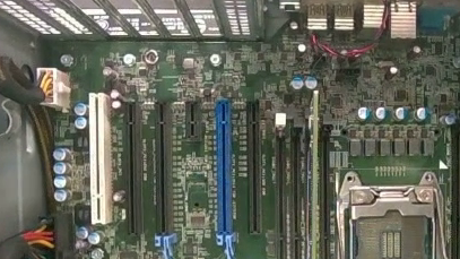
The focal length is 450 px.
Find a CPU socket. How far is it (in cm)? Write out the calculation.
Location: (391, 235)
Endpoints: (338, 245), (445, 243)
Size in pixels = √((445 - 338)² + (245 - 243)²) = 107 px
True size ≈ 7.6 cm
Depth = focal length · true size / size in pixels = 450 · 7.6 / 107 = 32.0 cm
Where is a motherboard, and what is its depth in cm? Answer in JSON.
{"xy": [243, 183], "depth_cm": 30.9}
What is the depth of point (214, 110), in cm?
30.6
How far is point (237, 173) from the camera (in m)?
0.308
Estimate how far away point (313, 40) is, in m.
0.305
